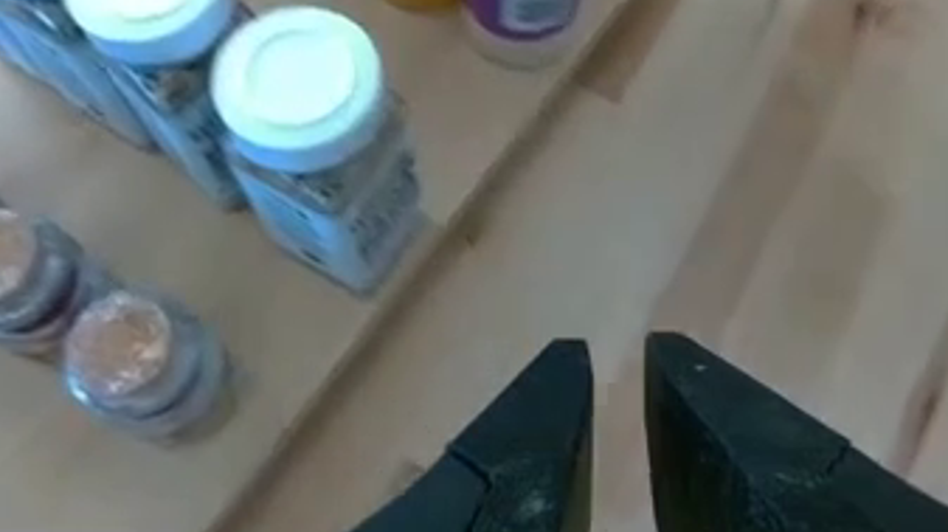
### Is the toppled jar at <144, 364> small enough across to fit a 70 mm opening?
yep

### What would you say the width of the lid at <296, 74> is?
45 mm

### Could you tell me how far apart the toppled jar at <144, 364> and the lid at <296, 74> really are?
96 mm

